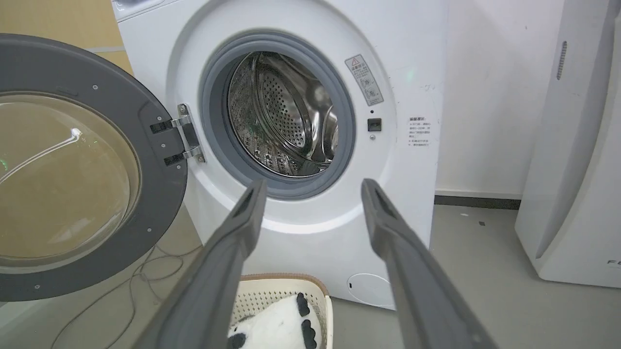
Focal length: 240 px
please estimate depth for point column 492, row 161 0.805 metres
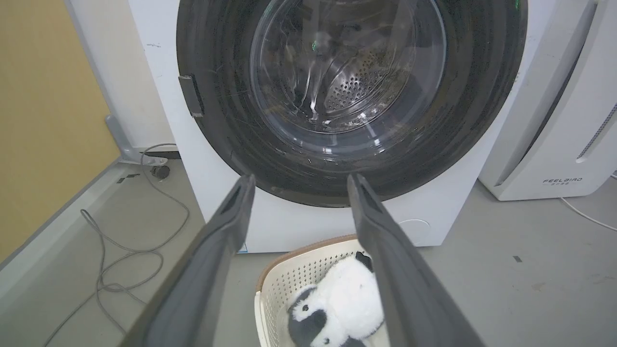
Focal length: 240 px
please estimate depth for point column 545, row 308 0.514 metres
